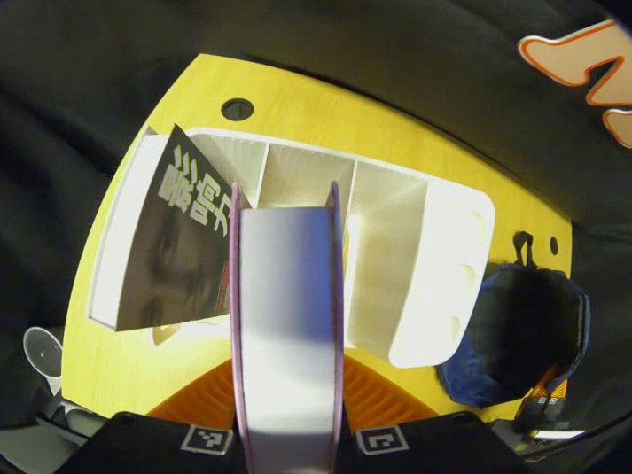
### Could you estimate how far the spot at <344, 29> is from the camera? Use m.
Close to 0.274 metres.

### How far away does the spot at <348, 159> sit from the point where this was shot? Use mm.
Somewhere near 259 millimetres.

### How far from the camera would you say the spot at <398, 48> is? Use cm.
It's roughly 28.5 centimetres from the lens.

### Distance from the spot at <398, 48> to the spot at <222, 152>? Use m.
About 0.281 metres, straight-line.

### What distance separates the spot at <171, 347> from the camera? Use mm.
330 millimetres.

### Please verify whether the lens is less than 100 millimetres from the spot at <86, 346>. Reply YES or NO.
NO

